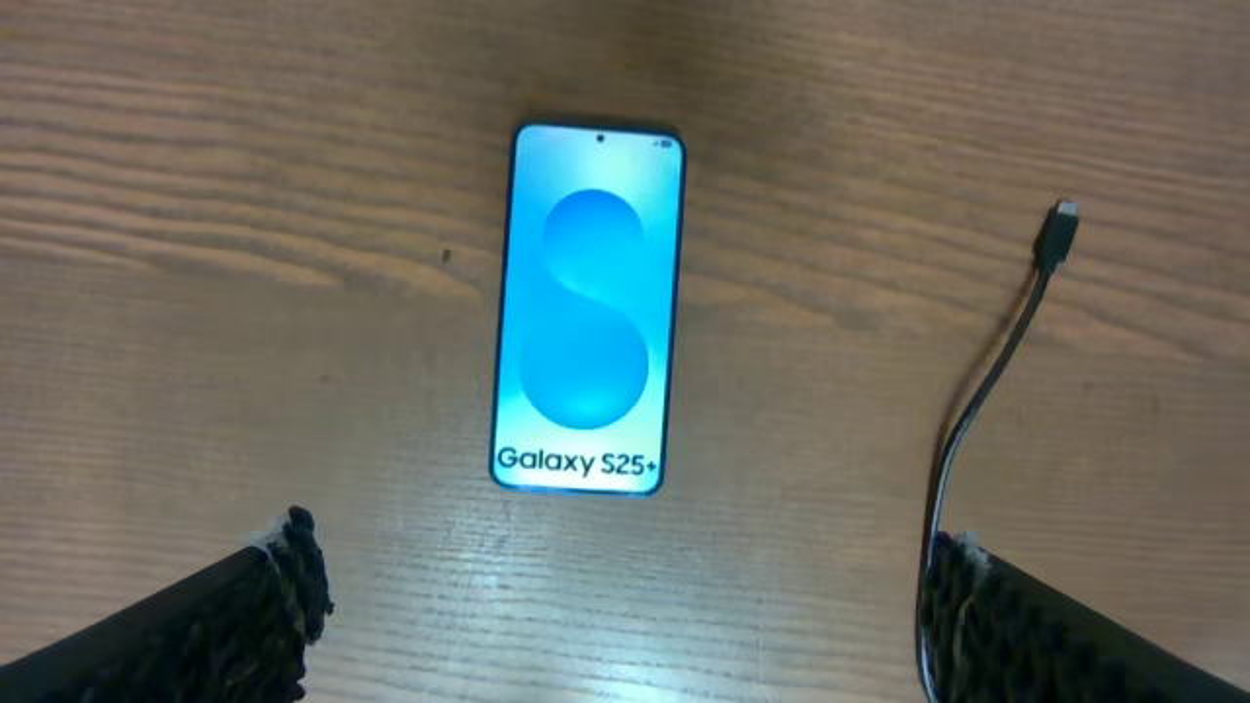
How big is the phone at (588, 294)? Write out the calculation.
Physical size: about 15.6 cm
Edge pixels: (575, 491), (600, 128)
Size in pixels = sqrt((600 - 575)^2 + (491 - 128)^2) = 364 px
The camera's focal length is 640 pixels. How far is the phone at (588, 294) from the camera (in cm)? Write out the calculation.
Distance from the camera = focal length * physical size / size in pixels = 640 * 15.6 / 364 = 27.4 cm
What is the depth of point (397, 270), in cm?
27.5
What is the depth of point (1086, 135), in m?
0.298
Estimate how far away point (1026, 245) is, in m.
0.297
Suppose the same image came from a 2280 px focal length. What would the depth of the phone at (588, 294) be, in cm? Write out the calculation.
Distance from the camera = focal length * physical size / size in pixels = 2280 * 15.6 / 364 = 97.7 cm
